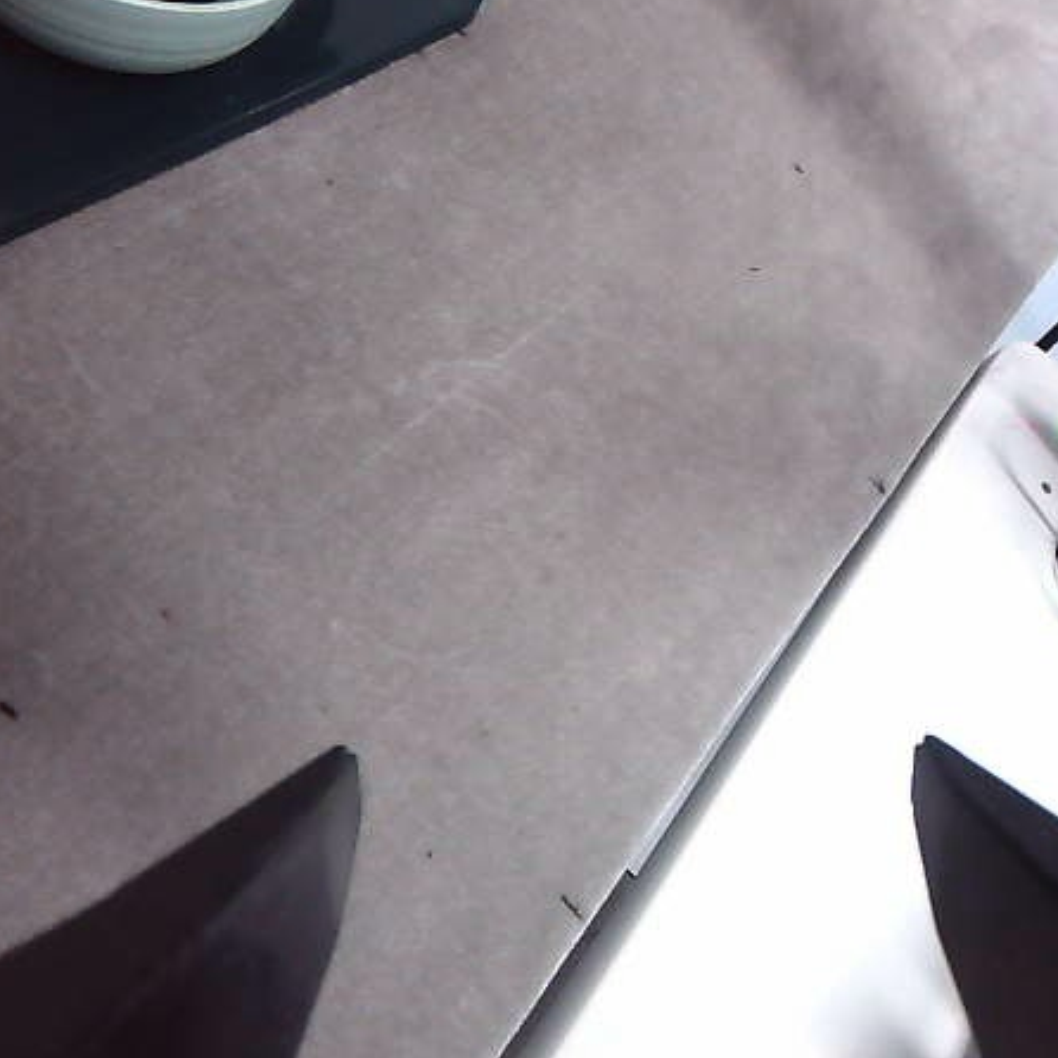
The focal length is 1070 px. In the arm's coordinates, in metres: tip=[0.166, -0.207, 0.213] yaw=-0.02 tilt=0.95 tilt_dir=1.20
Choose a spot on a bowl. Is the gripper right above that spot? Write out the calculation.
Bowl: pixel (124, 27)
Where the gripper would land: (310, 970)
Error right in the picture ≈ -0.097 m
Error up in the picture ≈ 0.231 m
Picture right, in the arm's axes = (cos(yaw), sin(yaw)) = (cos(-0.02), sin(-0.02)) = (1.000, -0.020)
Picture up, in the arm's axes = (-sin(yaw), cos(yaw)) = (0.020, 1.000)
Move = error right × picture right + error up × picture up = -0.097 × (1.000, -0.020) + 0.231 × (0.020, 1.000) = (-0.092, 0.233) m
Goal = tip + move = (0.166, -0.207) + (-0.092, 0.233) = (0.074, 0.026) m
Distance to move = √((-0.092)² + 0.233²) = 0.251 m
Lined up (within 0.02 m)? 0.251 ≥ 0.02, so no
